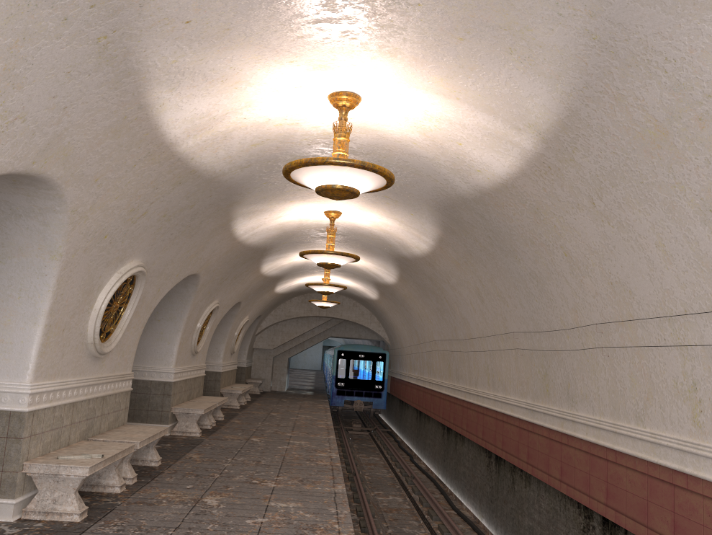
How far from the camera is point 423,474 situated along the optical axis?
15338 millimetres

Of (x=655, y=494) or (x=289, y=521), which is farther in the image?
(x=289, y=521)

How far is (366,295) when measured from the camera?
846 inches

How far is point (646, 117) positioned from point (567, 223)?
6.53ft

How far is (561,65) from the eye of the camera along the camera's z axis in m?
4.20

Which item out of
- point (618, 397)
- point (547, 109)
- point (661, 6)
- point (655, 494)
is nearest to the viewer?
point (661, 6)

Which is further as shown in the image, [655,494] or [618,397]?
[618,397]

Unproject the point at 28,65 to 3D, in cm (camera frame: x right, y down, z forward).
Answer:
(-190, -117, 370)

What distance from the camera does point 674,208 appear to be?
443 cm

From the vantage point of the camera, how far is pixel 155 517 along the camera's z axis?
6.25m

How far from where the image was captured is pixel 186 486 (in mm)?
7696

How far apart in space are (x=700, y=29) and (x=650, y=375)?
3223 mm

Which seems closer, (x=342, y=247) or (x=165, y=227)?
(x=165, y=227)

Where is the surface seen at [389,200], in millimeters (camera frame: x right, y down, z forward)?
(474, -964, 9132)

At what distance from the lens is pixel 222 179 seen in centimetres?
750

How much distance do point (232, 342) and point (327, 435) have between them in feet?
21.7

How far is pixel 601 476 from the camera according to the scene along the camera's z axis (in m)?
6.44

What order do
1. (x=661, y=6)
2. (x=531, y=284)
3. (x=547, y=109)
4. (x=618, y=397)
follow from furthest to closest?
(x=531, y=284)
(x=618, y=397)
(x=547, y=109)
(x=661, y=6)

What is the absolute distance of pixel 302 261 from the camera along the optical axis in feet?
52.5

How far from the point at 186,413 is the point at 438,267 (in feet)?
17.6

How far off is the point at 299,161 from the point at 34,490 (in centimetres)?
413

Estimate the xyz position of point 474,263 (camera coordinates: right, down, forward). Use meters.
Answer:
(1.73, -0.06, 9.28)

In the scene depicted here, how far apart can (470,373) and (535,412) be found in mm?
3701
